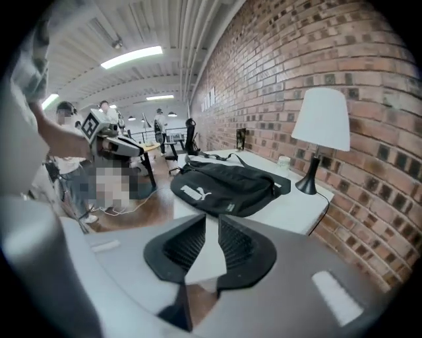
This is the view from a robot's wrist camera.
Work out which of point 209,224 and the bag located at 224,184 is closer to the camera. point 209,224
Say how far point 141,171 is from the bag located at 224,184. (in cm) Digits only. 233.8
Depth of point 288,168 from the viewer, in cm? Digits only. 40.6
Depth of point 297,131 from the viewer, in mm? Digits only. 270
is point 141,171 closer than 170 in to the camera yes
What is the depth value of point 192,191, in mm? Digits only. 303
